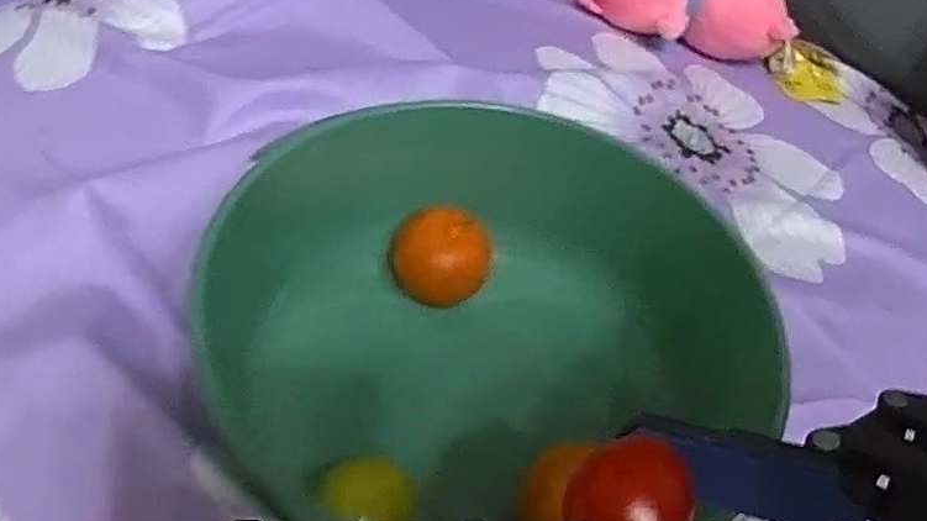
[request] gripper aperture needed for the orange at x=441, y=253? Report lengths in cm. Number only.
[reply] 4.4
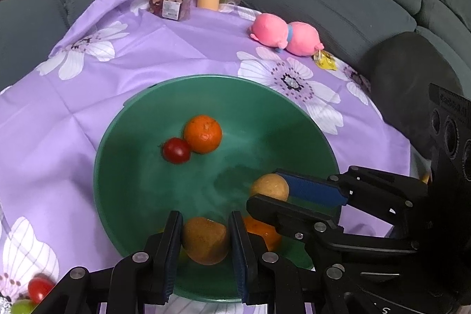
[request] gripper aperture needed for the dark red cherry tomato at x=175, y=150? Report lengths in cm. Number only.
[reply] 3.1
